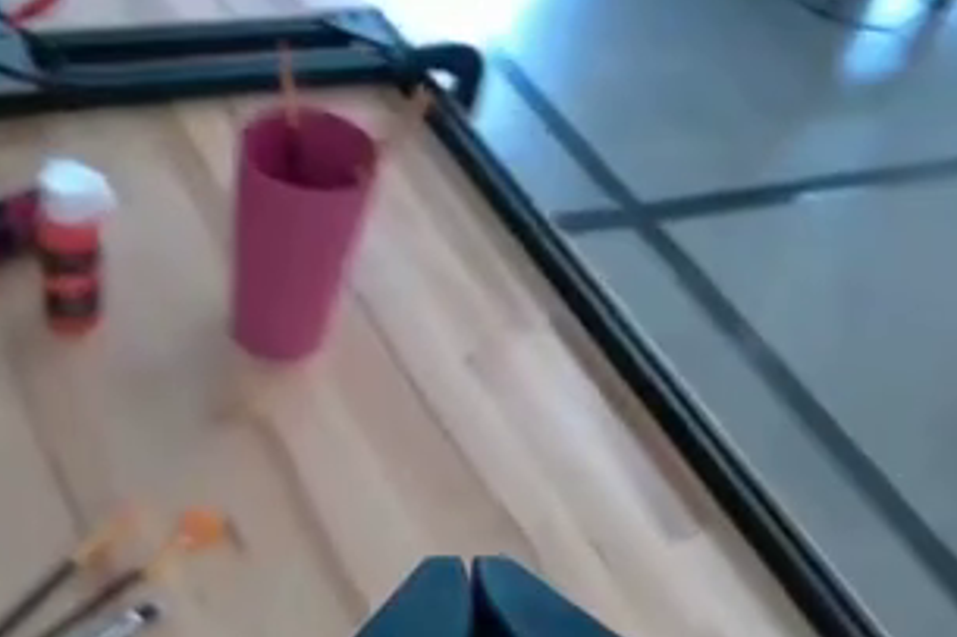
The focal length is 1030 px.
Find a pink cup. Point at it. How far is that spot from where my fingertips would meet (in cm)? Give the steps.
Where the fingertips would meet: pixel (492, 609), depth: about 10.9 cm
Pink cup: pixel (299, 233), depth: about 52.4 cm
Ahead = object depth - fingertip depth = 52.4 - 10.9 = 41.5 cm
Right of the fingertips: about -5.8 cm
Down from the fingertips: about -12.1 cm
Straight-line distance = sqrt(ahead^2 + right^2 + down^2) = sqrt(41.5^2 + (-5.8)^2 + (-12.1)^2) = 43.6 cm
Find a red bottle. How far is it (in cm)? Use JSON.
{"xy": [67, 249], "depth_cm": 53.5}
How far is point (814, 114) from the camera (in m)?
2.829
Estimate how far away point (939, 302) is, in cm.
234.2
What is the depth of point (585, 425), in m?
0.621
